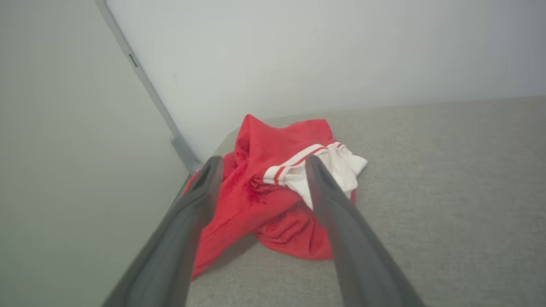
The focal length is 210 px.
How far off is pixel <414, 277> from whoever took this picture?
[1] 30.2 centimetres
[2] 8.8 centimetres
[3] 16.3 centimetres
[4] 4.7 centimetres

3

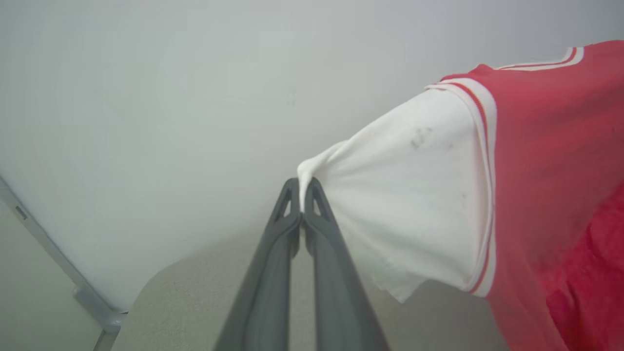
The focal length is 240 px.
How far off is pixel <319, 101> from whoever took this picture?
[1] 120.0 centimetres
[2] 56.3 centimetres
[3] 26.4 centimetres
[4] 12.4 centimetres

2

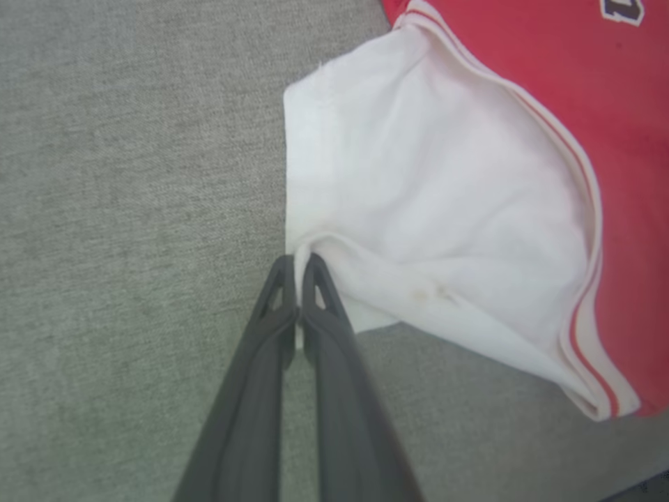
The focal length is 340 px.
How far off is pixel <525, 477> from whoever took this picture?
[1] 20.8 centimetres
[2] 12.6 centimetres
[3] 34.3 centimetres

2

